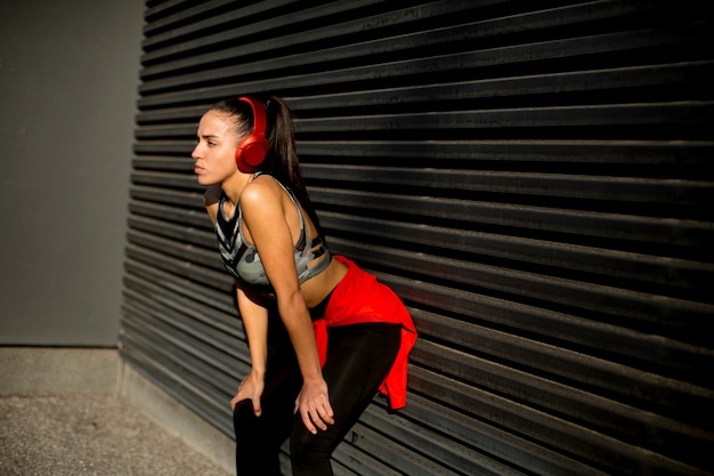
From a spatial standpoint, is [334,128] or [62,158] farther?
[62,158]

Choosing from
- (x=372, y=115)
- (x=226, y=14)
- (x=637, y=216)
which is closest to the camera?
(x=637, y=216)

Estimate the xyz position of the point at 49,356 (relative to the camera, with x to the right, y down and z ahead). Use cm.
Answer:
(-257, 99, 523)

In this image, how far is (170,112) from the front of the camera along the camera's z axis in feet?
16.1

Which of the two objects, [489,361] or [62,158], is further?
[62,158]

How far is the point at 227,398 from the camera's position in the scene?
13.8ft

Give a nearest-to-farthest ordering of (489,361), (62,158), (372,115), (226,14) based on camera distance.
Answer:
(489,361) < (372,115) < (226,14) < (62,158)

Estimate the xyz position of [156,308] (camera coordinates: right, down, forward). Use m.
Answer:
(-1.61, 0.57, 5.05)

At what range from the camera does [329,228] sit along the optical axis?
11.3 ft

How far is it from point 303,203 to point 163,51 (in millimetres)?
2966

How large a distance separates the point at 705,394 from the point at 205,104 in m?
3.67

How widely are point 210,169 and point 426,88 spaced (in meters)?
1.02

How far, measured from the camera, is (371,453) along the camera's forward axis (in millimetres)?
3146

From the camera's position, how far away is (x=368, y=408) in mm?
3191

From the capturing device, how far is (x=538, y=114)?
2.36 m

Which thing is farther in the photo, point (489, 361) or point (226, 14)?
point (226, 14)

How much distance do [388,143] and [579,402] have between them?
145 centimetres

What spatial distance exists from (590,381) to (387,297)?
93 cm

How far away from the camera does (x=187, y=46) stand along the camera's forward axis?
4.71 m

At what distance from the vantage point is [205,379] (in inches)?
174

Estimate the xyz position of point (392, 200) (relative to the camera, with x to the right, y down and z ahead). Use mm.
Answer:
(173, -181, 3016)

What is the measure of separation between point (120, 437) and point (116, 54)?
315cm

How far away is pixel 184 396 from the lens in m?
4.59
